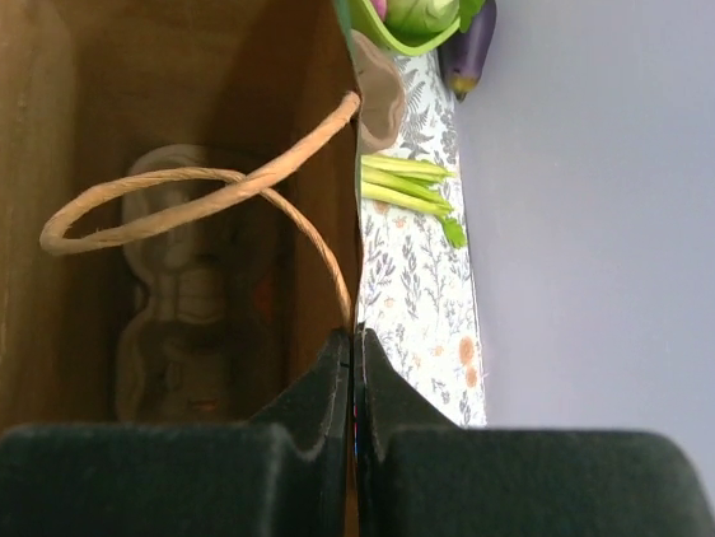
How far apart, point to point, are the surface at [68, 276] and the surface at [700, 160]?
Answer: The segment joining the surface at [68, 276] and the surface at [700, 160] has a length of 615 mm.
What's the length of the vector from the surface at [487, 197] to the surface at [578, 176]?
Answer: In the real scene, the surface at [487, 197] and the surface at [578, 176] are separated by 129 mm, point to point.
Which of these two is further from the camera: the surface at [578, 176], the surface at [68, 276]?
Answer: Between the surface at [578, 176] and the surface at [68, 276], the object deeper in the scene is the surface at [578, 176].
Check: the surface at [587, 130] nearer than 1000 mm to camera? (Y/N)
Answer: Y
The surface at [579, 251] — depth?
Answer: The distance between the lens and the surface at [579, 251] is 644 mm.
